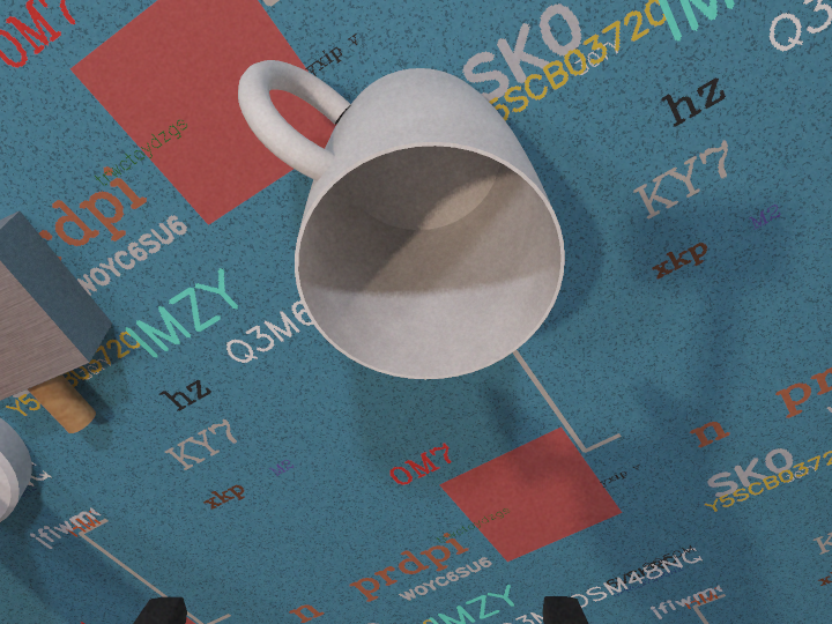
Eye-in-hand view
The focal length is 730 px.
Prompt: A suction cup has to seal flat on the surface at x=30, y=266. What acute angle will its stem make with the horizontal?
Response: 0°.

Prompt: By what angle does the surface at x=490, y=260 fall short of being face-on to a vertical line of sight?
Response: 87°.

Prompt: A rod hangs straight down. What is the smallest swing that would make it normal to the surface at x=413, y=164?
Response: 0°.

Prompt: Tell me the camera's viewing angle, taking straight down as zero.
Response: 32°.

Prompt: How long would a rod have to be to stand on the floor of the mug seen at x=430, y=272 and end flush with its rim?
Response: 10.2 centimetres.

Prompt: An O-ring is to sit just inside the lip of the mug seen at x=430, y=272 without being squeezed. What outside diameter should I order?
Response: 8.2 centimetres.

